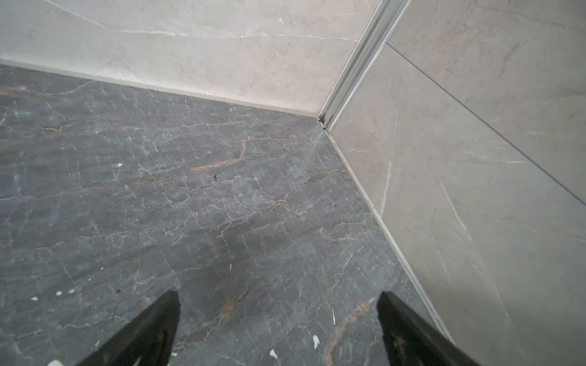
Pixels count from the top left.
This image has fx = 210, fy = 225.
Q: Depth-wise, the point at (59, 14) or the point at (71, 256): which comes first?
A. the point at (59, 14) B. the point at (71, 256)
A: B
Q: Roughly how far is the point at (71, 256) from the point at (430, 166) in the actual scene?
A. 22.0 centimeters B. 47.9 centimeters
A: B
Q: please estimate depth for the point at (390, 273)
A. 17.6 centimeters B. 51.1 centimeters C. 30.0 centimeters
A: C
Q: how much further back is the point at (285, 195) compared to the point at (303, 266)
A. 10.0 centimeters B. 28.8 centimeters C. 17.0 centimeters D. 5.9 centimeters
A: D
